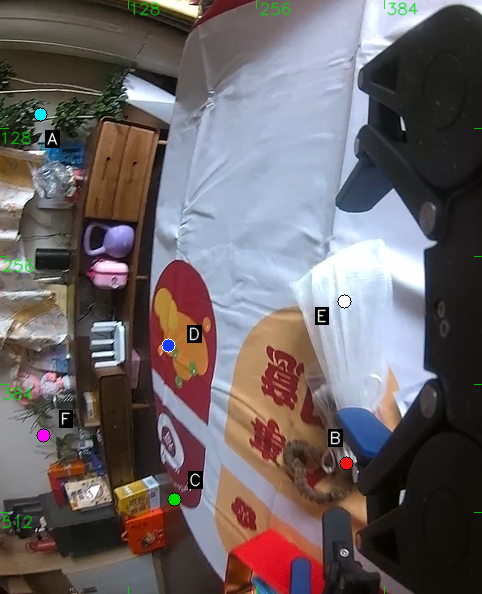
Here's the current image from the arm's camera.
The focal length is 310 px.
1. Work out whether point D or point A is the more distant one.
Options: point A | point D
point A
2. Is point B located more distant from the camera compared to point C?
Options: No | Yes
No
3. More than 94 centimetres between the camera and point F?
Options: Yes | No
Yes
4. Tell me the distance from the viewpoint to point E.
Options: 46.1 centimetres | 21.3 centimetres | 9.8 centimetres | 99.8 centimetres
21.3 centimetres
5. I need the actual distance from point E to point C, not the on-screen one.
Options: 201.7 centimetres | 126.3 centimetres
201.7 centimetres
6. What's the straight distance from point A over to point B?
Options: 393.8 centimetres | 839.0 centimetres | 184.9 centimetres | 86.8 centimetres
184.9 centimetres
